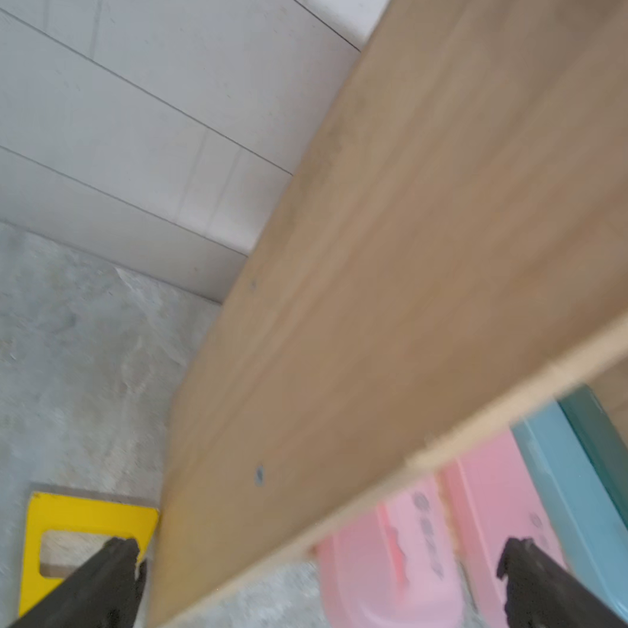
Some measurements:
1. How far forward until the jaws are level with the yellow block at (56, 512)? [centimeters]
Around 15.2 cm
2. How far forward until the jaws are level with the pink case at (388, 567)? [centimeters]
Around 5.3 cm
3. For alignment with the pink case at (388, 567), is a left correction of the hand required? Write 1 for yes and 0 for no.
0
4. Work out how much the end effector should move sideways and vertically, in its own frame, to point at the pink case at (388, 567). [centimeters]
Right: 3.0 cm, down: 8.3 cm
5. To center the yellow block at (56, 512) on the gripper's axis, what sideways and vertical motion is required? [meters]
Left: 0.205 m, down: 0.168 m
